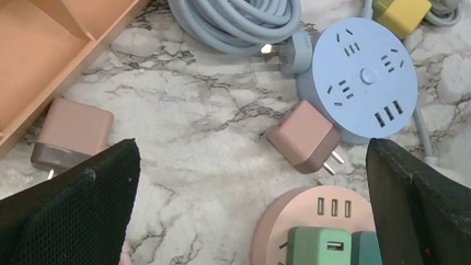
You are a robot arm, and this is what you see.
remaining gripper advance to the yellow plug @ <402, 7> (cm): 26.0
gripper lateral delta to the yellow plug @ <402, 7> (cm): 12.7 right
